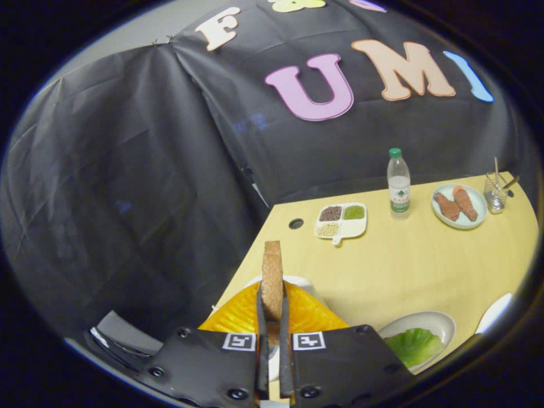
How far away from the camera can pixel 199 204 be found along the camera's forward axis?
760mm

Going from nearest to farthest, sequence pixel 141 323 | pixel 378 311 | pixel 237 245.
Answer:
pixel 378 311 < pixel 141 323 < pixel 237 245

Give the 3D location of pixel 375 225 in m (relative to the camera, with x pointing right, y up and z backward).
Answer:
(0.317, -0.074, -0.504)

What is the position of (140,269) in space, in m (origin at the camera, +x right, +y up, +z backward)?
(-0.496, -0.274, -0.527)

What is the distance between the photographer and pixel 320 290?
39.2 cm

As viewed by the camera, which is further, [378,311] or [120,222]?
[120,222]

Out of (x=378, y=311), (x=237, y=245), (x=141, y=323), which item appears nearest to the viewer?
(x=378, y=311)

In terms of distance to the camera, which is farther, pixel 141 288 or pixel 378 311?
pixel 141 288

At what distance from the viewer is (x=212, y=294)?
0.777m

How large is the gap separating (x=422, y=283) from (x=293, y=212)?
57.1 centimetres

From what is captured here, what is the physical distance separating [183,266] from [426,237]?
0.883 metres

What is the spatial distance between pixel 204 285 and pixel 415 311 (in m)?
0.827

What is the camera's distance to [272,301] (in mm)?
103

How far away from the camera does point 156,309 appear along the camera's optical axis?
540 millimetres

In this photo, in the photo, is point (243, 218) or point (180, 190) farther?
point (243, 218)

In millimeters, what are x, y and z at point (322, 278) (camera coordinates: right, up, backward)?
(128, -215, -422)

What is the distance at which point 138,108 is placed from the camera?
49.2 cm

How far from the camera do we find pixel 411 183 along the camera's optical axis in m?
0.643

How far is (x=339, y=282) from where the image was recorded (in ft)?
1.278

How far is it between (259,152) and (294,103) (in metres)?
0.303

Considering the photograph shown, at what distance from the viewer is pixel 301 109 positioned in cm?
66.1

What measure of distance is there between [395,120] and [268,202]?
752mm

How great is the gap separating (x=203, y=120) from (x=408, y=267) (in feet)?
3.049
